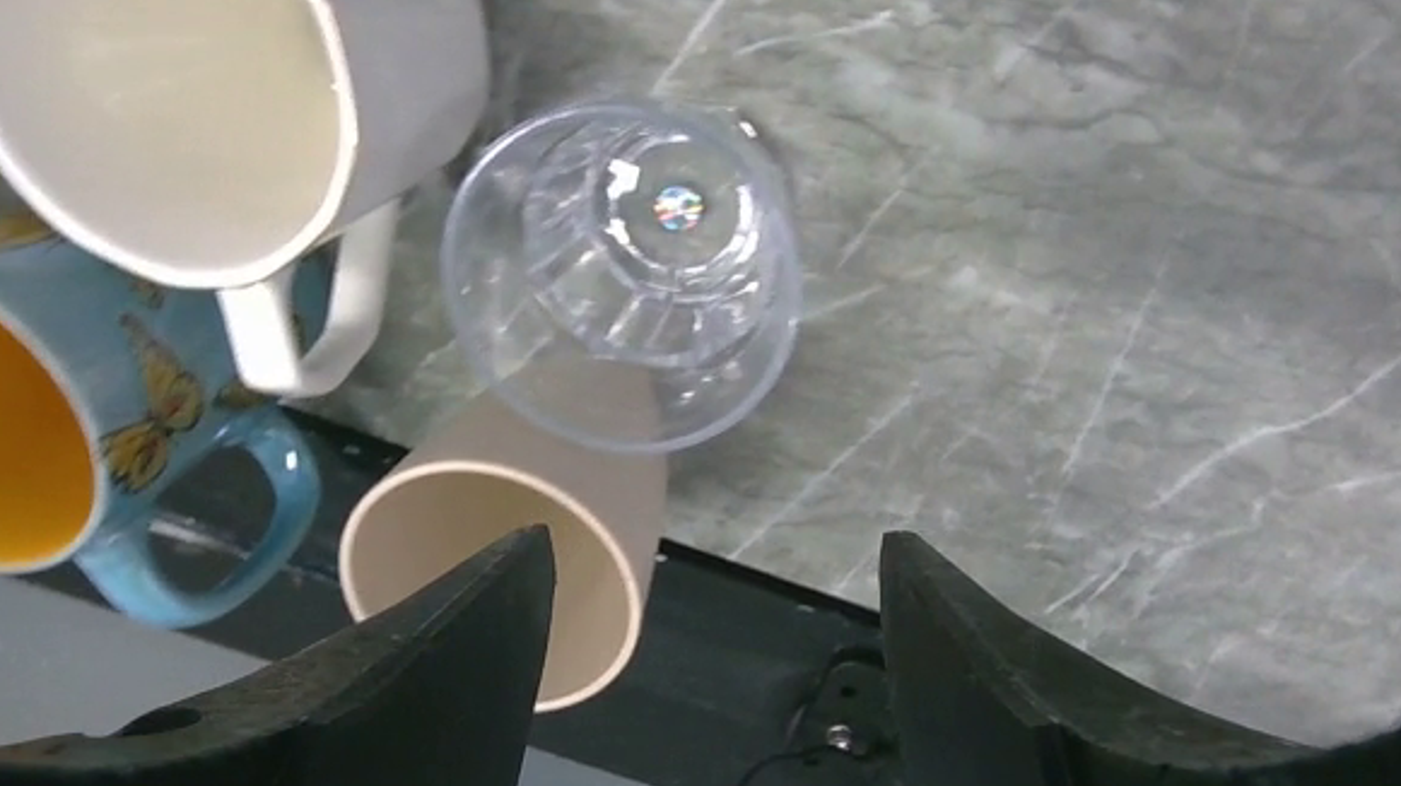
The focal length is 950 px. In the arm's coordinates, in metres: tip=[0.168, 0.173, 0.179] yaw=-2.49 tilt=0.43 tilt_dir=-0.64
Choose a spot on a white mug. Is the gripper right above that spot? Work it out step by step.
White mug: at (220, 56)
Going straight down, the gripper lands at: (797, 258)
Gap right in the picture ≈ -0.129 m
Gap up in the picture ≈ 0.065 m
Picture right, in the arm's axes = (cos(yaw), sin(yaw)) = (cos(-2.49), sin(-2.49)) = (-0.795, -0.606)
Picture up, in the arm's axes = (-sin(yaw), cos(yaw)) = (0.606, -0.795)
Move = gap right * picture right + gap up * picture up = -0.129 * (-0.795, -0.606) + 0.065 * (0.606, -0.795) = (0.142, 0.026) m
Target = tip + move = (0.168, 0.173) + (0.142, 0.026) = (0.310, 0.199) m
Length of the move = sqrt(0.142^2 + 0.026^2) = 0.144 m
Lined up (within 0.02 m)? 0.144 >= 0.02, so no
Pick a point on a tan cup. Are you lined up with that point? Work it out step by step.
Tan cup: at (423, 531)
Going straight down, the gripper lands at: (797, 258)
Gap right in the picture ≈ -0.096 m
Gap up in the picture ≈ -0.059 m
Picture right, in the arm's axes = (cos(yaw), sin(yaw)) = (cos(-2.49), sin(-2.49)) = (-0.795, -0.606)
Picture up, in the arm's axes = (-sin(yaw), cos(yaw)) = (0.606, -0.795)
Move = gap right * picture right + gap up * picture up = -0.096 * (-0.795, -0.606) + (-0.059) * (0.606, -0.795) = (0.041, 0.105) m
Target = tip + move = (0.168, 0.173) + (0.041, 0.105) = (0.209, 0.278) m
Length of the move = sqrt(0.041^2 + 0.105^2) = 0.113 m
Lined up (within 0.02 m)? 0.113 >= 0.02, so no
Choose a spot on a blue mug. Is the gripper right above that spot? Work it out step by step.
Blue mug: at (95, 382)
Going straight down, the gripper lands at: (797, 258)
Gap right in the picture ≈ -0.158 m
Gap up in the picture ≈ -0.005 m
Picture right, in the arm's axes = (cos(yaw), sin(yaw)) = (cos(-2.49), sin(-2.49)) = (-0.795, -0.606)
Picture up, in the arm's axes = (-sin(yaw), cos(yaw)) = (0.606, -0.795)
Move = gap right * picture right + gap up * picture up = -0.158 * (-0.795, -0.606) + (-0.005) * (0.606, -0.795) = (0.123, 0.100) m
Target = tip + move = (0.168, 0.173) + (0.123, 0.100) = (0.291, 0.273) m
Length of the move = sqrt(0.123^2 + 0.100^2) = 0.159 m
Lined up (within 0.02 m)? 0.159 >= 0.02, so no
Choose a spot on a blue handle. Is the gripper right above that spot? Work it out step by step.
Blue handle: at (116, 562)
Going straight down, the gripper lands at: (797, 258)
Gap right in the picture ≈ -0.174 m
Gap up in the picture ≈ -0.061 m
Picture right, in the arm's axes = (cos(yaw), sin(yaw)) = (cos(-2.49), sin(-2.49)) = (-0.795, -0.606)
Picture up, in the arm's axes = (-sin(yaw), cos(yaw)) = (0.606, -0.795)
Move = gap right * picture right + gap up * picture up = -0.174 * (-0.795, -0.606) + (-0.061) * (0.606, -0.795) = (0.101, 0.154) m
Target = tip + move = (0.168, 0.173) + (0.101, 0.154) = (0.269, 0.327) m
Length of the move = sqrt(0.101^2 + 0.154^2) = 0.184 m
Lined up (within 0.02 m)? 0.184 >= 0.02, so no
